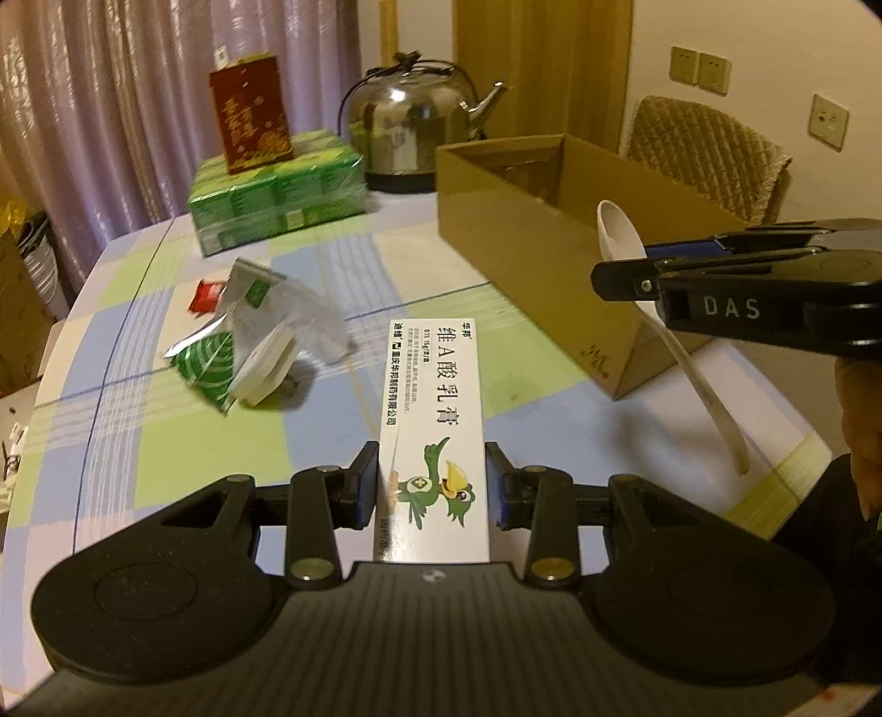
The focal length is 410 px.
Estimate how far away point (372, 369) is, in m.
0.368
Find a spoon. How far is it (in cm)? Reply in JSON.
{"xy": [620, 235], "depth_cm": 19.5}
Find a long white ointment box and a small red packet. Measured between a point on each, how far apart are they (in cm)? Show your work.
Long white ointment box: at (433, 419), depth ≈ 14.9 cm
Small red packet: at (207, 295), depth ≈ 42.6 cm
Difference in the image plane ≈ 27.8 cm
Depth difference = 42.6 - 14.9 = 27.7 cm
Total distance = √(difference in the image plane² + depth difference²) = √(27.8² + 27.7²) = 39.2 cm
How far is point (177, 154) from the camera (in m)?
1.175
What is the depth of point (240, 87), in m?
0.442
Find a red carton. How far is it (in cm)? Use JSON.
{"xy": [251, 119], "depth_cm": 48.3}
